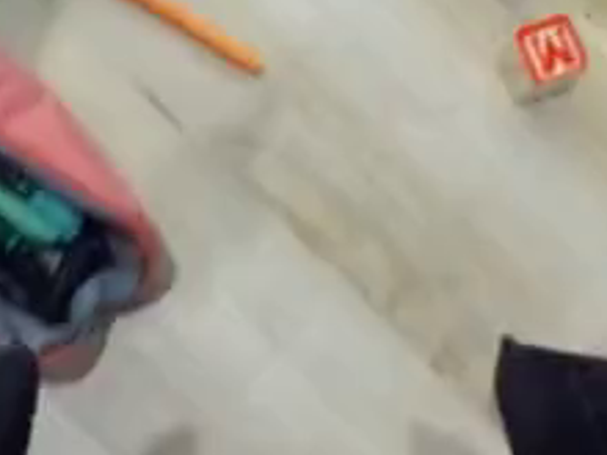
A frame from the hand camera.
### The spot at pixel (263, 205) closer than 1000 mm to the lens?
yes

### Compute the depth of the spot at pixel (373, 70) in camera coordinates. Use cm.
52.1 cm

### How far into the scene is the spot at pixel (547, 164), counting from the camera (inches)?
20.6 in

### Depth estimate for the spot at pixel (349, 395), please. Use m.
0.486 m

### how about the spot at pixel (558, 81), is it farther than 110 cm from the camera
no

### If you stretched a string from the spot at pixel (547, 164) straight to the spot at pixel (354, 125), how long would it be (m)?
0.101 m

